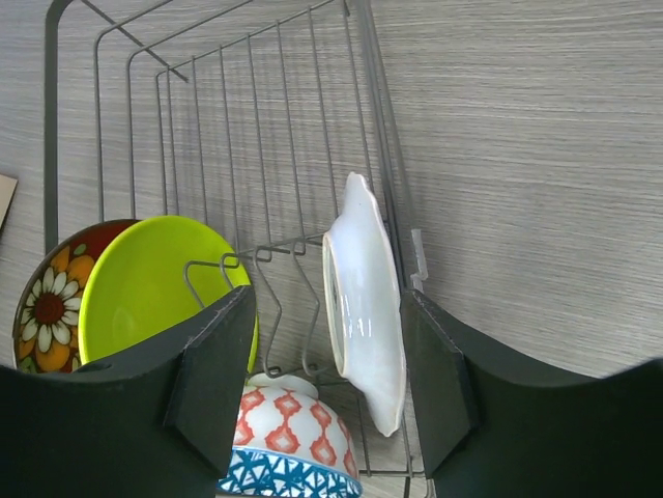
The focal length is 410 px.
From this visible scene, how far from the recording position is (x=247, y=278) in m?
0.338

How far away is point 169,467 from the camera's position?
76mm

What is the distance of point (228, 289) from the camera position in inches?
12.34

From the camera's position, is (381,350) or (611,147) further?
(611,147)

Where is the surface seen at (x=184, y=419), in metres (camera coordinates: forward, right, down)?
(0.080, -0.029, 0.034)

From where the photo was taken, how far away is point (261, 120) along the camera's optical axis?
36.4cm

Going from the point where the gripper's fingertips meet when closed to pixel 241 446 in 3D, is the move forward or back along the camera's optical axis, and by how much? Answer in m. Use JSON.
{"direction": "forward", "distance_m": 0.049}

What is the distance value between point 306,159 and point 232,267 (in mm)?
109

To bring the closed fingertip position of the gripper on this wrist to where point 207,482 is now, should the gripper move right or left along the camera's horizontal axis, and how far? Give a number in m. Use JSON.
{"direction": "left", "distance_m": 0.027}

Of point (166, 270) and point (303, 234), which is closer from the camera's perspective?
point (166, 270)

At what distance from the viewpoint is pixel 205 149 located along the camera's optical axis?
38.5cm

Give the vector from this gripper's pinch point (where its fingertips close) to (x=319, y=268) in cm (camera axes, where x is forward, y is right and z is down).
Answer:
(17.6, -0.8, -0.2)

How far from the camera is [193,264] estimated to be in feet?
0.916

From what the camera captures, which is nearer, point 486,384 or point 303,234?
point 486,384

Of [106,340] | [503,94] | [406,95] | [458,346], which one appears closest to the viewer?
[458,346]

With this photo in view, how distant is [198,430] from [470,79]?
0.298 metres

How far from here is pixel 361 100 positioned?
33.0 cm

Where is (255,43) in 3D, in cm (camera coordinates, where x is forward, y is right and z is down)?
(37.7, -7.3, -19.2)

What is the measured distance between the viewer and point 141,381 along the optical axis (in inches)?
2.47

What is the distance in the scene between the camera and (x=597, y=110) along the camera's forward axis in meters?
0.265

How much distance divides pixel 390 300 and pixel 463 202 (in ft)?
0.469

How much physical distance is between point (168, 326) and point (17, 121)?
16.87 inches

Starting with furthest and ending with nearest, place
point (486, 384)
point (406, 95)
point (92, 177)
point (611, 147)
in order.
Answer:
point (92, 177) → point (406, 95) → point (611, 147) → point (486, 384)

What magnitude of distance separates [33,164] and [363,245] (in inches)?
19.02

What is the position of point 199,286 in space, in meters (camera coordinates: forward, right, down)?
(0.290, -0.096, 0.027)

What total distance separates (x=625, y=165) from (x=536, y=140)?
0.055m

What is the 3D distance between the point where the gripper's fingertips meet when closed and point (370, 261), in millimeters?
44
